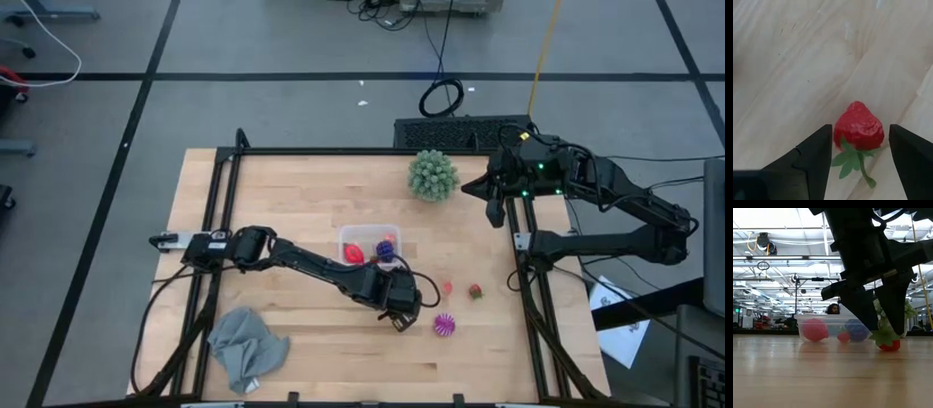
distance from pixel <812, 181> to the red toy strawberry at <858, 126> is roughly 4 centimeters
The distance from the camera to the red toy strawberry at <858, 126> is 10 centimeters.
Pixel <767, 69> has a depth from the camera of 13 centimeters.
From where the picture was taken, pixel <815, 26> is about 13 centimeters away.
The distance between the lens and pixel <833, 144> is 12 centimeters.
